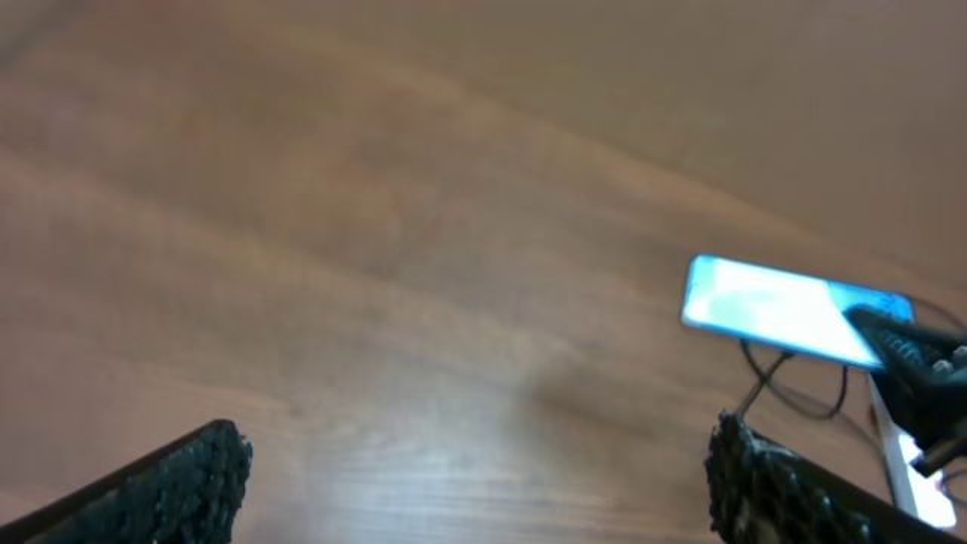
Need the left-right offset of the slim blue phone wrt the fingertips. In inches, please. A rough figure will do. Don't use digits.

Right: eight inches.

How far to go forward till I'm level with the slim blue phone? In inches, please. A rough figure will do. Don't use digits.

Ten inches.

